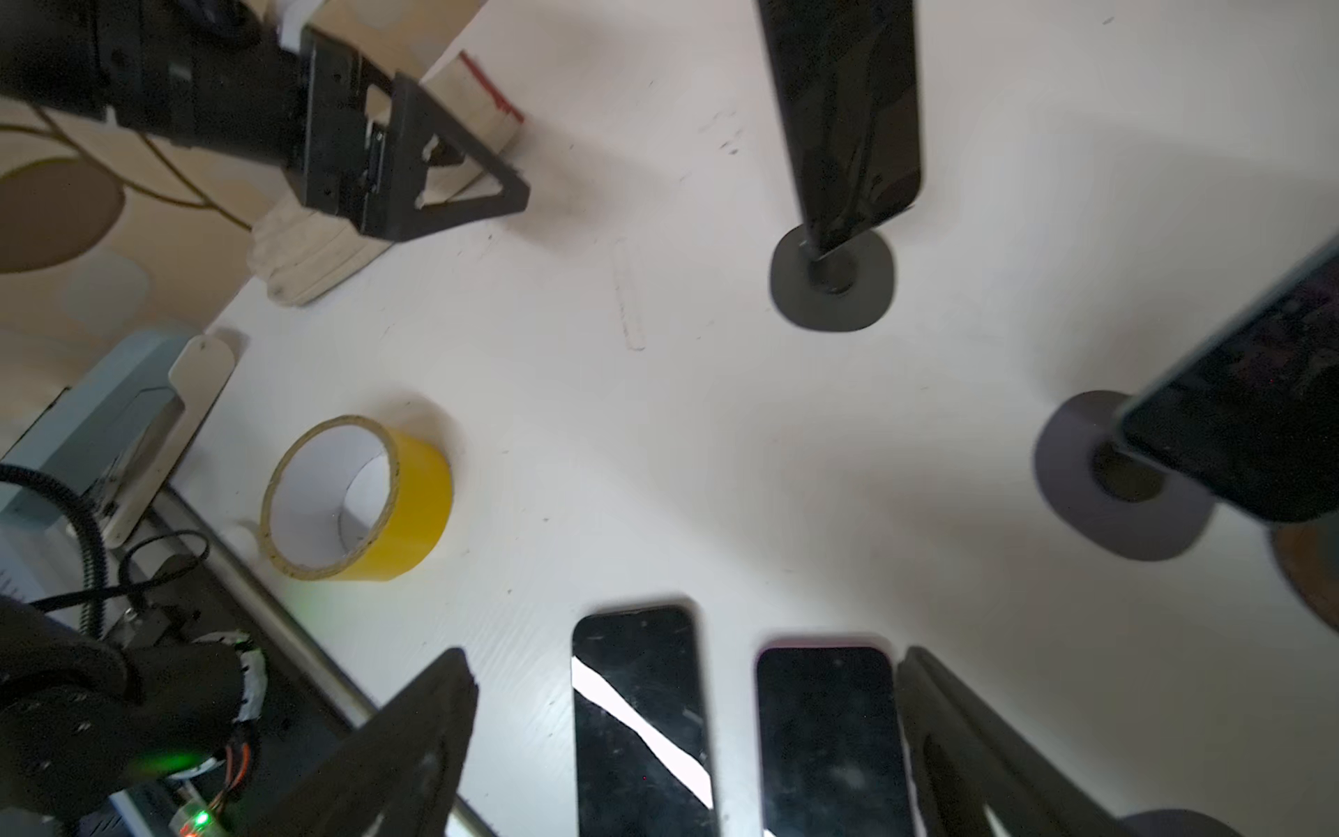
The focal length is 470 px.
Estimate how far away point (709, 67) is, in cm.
38.8
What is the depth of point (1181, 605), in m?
0.23
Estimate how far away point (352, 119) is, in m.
0.22
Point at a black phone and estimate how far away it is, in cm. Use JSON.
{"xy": [830, 739], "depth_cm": 23.2}
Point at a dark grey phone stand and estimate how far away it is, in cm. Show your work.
Position in the image: (830, 291)
Opposite edges: (770, 277), (894, 282)
Apparent size = √((894 − 770)² + (282 − 277)²) = 124 px
Real size ≈ 8.0 cm
Distance from the camera = focal length × real size / apparent size = 470 × 8.0 / 124 = 30.3 cm
